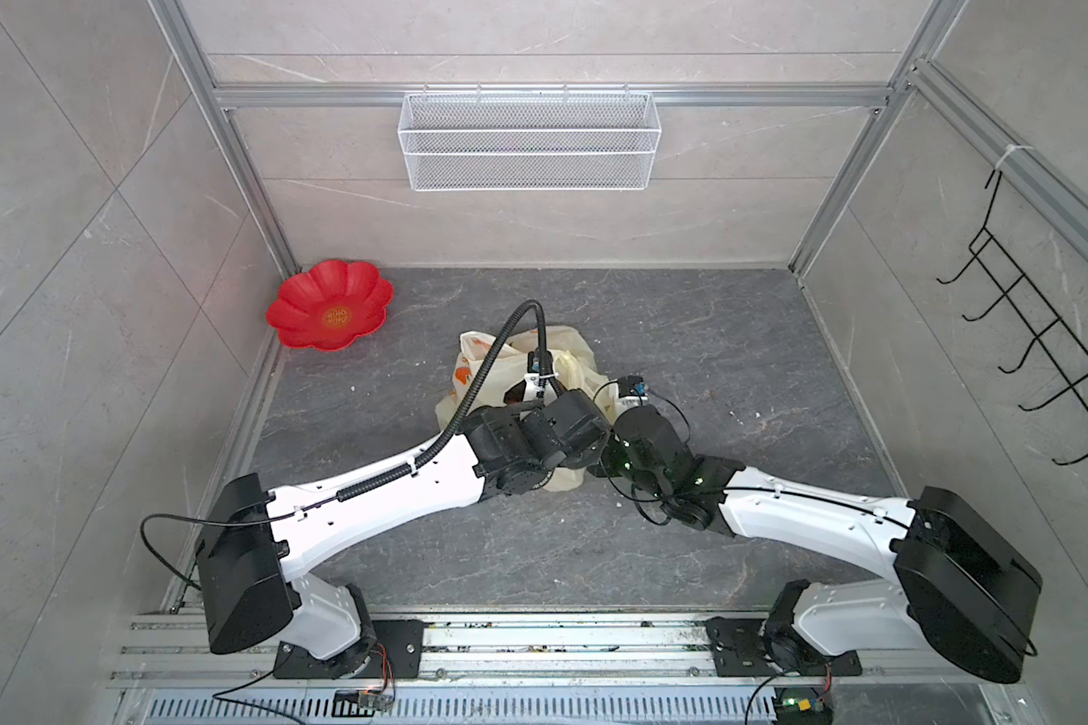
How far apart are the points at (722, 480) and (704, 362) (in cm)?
48.3
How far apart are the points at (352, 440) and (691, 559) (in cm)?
60.7
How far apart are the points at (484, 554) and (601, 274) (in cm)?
65.2
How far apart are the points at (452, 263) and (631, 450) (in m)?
0.730
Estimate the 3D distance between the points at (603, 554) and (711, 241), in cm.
72.9
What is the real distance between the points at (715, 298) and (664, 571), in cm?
59.8
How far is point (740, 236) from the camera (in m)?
1.200
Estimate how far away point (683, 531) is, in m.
0.859
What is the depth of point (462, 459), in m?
0.496
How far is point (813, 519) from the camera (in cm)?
51.6
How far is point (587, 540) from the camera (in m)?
0.850
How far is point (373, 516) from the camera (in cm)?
44.8
